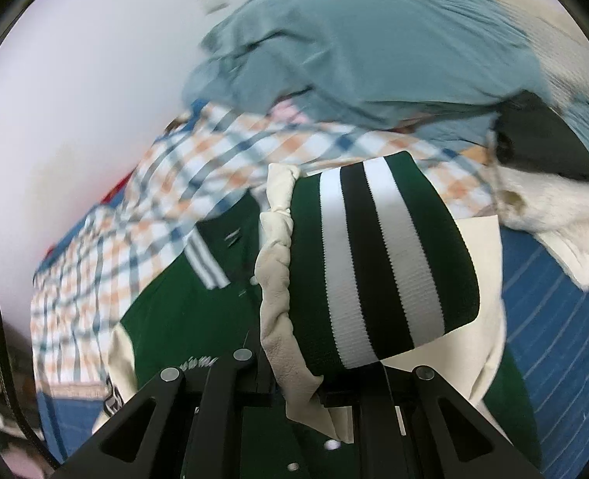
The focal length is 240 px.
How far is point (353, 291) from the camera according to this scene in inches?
2.51

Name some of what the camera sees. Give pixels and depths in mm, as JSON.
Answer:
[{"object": "jacket", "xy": [182, 313], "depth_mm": 211}, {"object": "grey-blue garment", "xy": [375, 53], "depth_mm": 256}]

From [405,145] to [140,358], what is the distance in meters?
0.367

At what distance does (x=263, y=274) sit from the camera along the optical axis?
7.4cm

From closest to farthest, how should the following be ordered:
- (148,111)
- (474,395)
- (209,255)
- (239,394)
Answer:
1. (239,394)
2. (474,395)
3. (209,255)
4. (148,111)

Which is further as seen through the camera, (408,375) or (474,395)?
(474,395)

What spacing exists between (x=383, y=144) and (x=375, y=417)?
0.860ft

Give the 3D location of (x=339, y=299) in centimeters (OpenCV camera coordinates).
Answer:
(1.2, 1.6, 6.4)

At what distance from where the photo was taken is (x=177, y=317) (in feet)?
0.688

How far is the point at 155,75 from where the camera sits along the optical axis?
477 millimetres

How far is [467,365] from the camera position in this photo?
12.2cm

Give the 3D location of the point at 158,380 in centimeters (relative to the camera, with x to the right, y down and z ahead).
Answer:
(-4.4, 4.5, 6.0)

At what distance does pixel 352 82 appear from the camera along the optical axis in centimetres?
31.1

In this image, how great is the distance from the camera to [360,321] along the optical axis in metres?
0.060

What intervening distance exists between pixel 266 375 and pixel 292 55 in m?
0.429

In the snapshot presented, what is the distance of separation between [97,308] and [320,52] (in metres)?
0.520

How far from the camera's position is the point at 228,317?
0.650ft

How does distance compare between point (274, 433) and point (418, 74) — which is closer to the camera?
point (274, 433)
